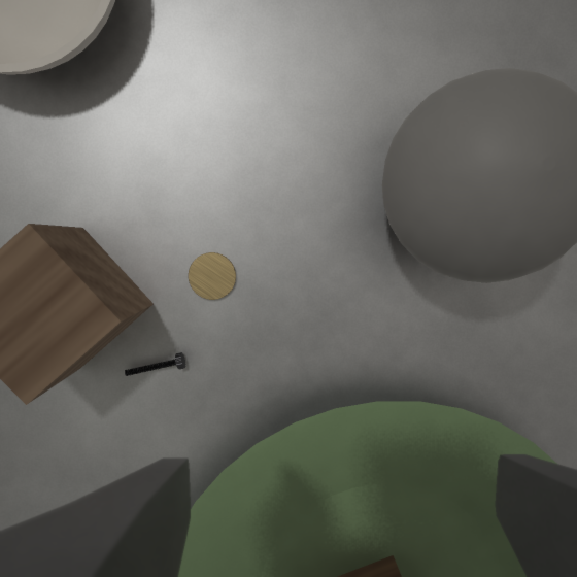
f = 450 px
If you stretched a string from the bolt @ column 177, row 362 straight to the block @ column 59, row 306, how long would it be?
58 mm
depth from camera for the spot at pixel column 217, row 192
196 mm
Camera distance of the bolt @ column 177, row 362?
196 mm
